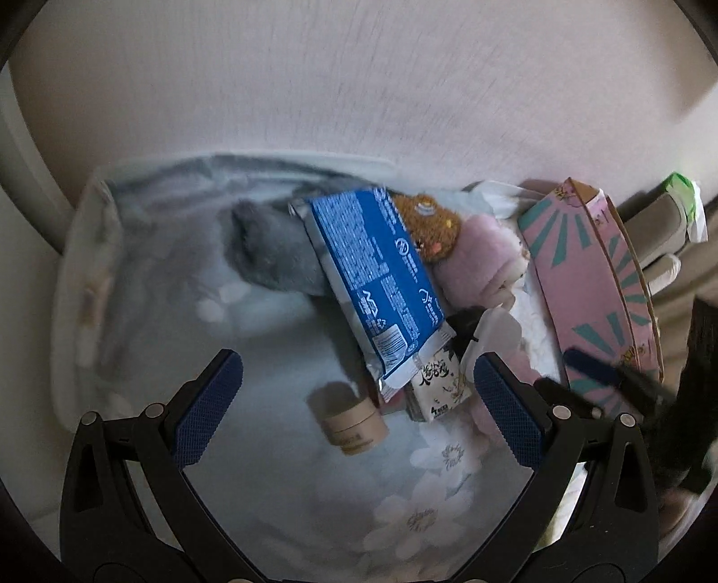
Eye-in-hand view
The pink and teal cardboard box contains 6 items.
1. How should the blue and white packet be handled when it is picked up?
Grip the packet gently so that its soft wrapping is not torn or crushed.
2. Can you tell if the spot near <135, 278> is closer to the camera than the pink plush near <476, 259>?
Yes.
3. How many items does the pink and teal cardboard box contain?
The pink and teal cardboard box contains 6 items.
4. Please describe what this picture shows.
The picture shows a gripper above a grey floral fabric surface holding plush toys, a blue and white packet, a small beige container and other items, with a pink and teal box at the right.
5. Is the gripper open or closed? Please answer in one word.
Open
